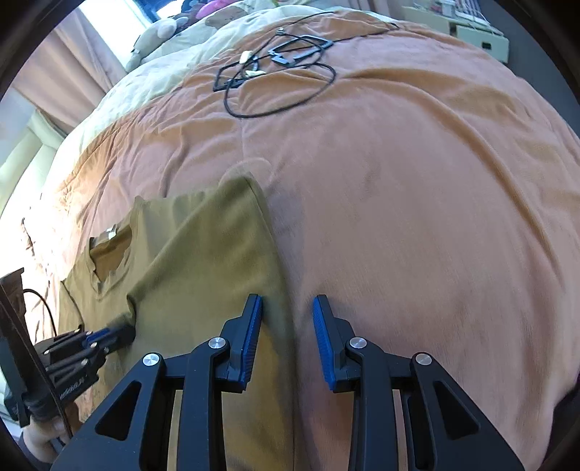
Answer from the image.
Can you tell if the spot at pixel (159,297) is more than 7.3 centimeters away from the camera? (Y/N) Y.
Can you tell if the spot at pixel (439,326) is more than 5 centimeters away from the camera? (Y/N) Y.
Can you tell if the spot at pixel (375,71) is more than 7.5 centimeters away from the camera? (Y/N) Y.
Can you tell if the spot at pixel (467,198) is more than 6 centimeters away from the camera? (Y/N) Y.
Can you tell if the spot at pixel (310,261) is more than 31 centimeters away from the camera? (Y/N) N.
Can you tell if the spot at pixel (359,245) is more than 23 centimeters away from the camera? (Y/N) N.
